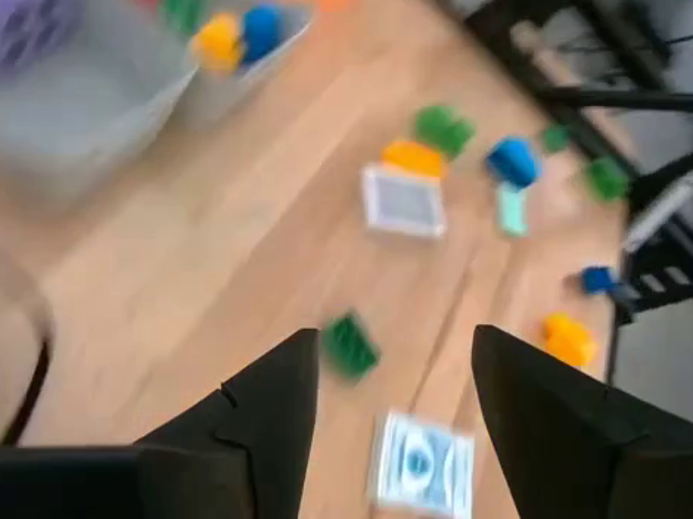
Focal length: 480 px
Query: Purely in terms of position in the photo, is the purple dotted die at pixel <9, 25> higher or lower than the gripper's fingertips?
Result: Higher.
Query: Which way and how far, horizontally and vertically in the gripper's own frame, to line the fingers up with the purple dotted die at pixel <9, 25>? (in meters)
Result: Left 0.225 m, up 0.092 m.
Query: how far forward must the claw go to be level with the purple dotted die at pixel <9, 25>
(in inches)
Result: 9.1 in.
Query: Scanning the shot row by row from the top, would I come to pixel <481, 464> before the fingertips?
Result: No.
